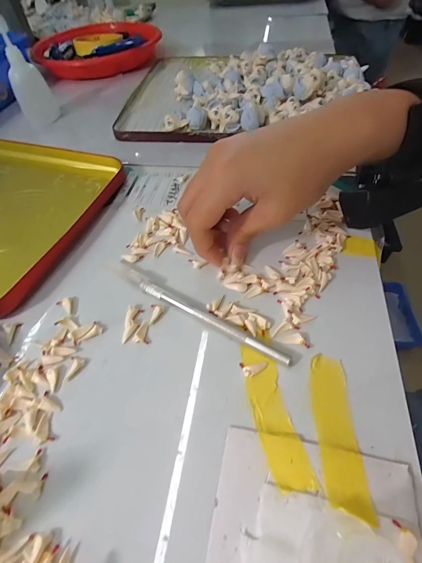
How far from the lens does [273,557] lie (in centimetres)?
12.8

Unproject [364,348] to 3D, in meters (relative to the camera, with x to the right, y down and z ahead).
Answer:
(0.094, 0.041, 0.187)

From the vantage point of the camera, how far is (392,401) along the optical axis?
0.559 feet

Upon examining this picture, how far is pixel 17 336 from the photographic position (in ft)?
0.69

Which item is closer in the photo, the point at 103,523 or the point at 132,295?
the point at 103,523

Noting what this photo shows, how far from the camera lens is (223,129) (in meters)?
0.34

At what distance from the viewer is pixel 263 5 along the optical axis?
0.69m

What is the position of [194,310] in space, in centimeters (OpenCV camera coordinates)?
(-1.1, 2.0, 20.7)

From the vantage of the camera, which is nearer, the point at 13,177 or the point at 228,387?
the point at 228,387

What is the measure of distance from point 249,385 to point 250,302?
0.192ft

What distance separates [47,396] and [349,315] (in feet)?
0.65

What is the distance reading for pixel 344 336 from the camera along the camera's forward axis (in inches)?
7.62

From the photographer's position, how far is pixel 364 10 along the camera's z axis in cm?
95.1

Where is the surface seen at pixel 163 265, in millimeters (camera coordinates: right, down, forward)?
(-37, -13, 242)

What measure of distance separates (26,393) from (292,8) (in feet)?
2.97

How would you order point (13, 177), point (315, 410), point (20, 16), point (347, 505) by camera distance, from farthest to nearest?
point (20, 16), point (13, 177), point (315, 410), point (347, 505)

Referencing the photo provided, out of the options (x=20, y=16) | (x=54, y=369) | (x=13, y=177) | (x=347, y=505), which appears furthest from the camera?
(x=20, y=16)

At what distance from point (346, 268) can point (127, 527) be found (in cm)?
20.7

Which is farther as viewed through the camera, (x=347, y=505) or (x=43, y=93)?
(x=43, y=93)

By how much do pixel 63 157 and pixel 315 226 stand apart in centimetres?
27.4

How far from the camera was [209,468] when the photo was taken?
157 mm

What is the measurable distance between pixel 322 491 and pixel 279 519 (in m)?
0.02

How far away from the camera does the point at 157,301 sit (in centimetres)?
21.9
